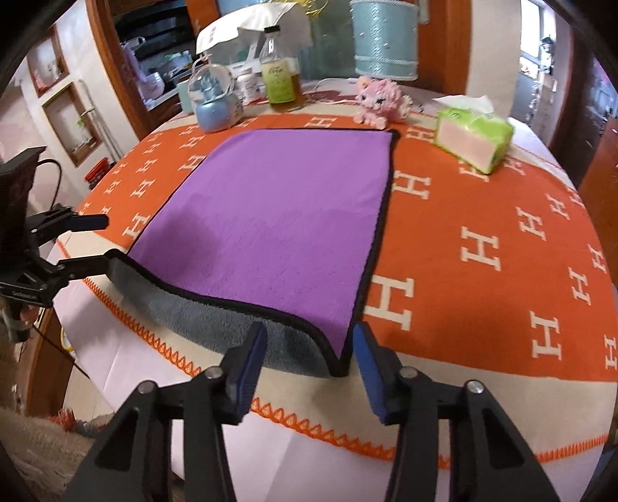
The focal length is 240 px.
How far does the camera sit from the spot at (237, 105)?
38.6 cm.
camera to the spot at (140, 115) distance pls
90.7 cm.
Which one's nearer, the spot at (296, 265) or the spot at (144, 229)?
The spot at (296, 265).
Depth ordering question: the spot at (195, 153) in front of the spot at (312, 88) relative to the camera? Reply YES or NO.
YES.
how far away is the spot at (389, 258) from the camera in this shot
19.8 cm.
